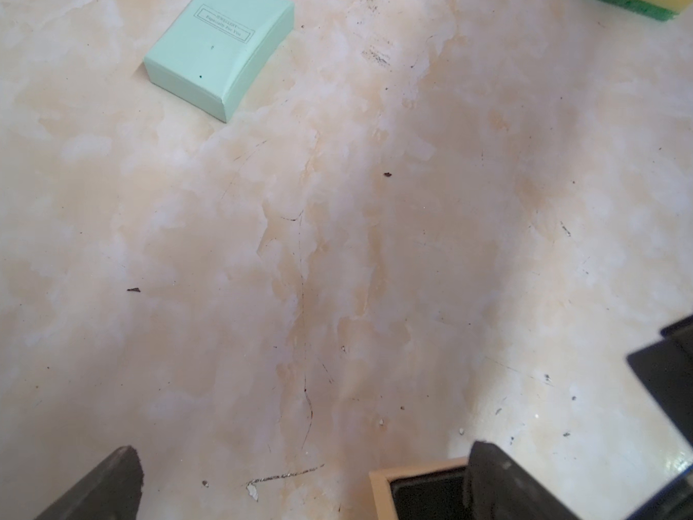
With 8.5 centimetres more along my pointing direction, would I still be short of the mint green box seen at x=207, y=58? yes
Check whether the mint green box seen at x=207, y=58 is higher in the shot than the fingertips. yes
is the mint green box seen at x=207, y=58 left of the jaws yes
